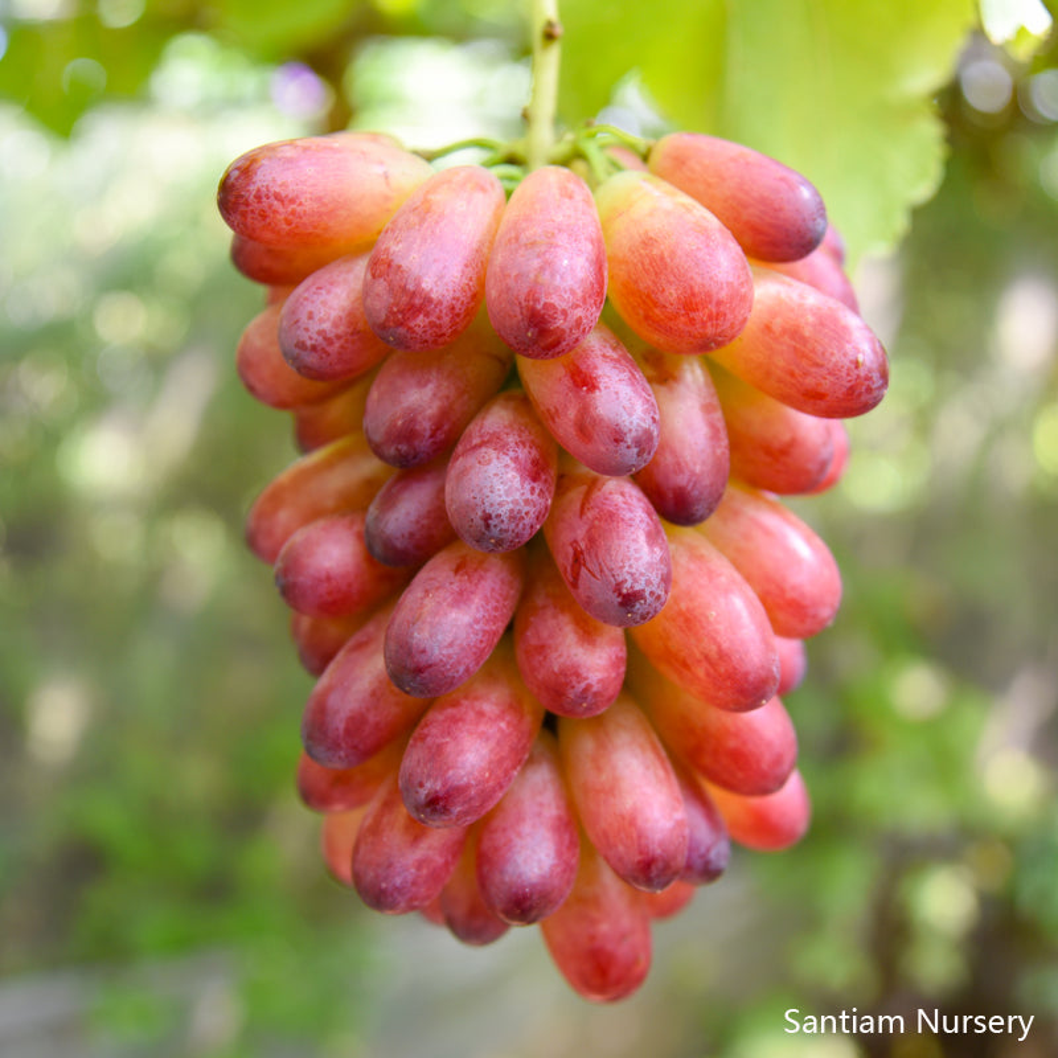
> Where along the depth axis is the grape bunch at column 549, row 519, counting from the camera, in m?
0.252
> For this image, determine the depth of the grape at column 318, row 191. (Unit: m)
0.254
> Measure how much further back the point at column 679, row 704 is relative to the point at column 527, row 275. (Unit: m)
0.039
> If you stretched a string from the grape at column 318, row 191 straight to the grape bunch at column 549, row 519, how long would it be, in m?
0.074
